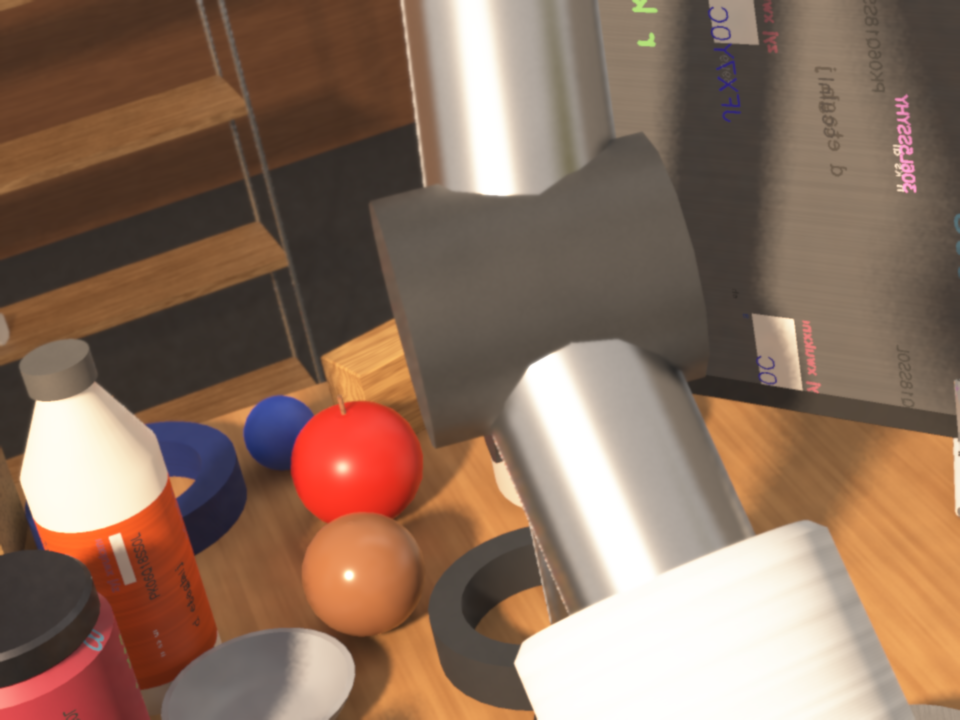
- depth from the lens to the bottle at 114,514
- Depth: 82.7 cm.
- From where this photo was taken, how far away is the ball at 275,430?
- It's roughly 101.7 cm from the lens.
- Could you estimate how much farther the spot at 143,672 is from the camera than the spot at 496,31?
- Depth difference is 45.4 cm.
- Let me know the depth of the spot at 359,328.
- I'd say 319.1 cm.
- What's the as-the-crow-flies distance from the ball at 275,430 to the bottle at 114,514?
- Close to 19.8 cm.
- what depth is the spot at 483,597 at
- It's about 89.2 cm away.
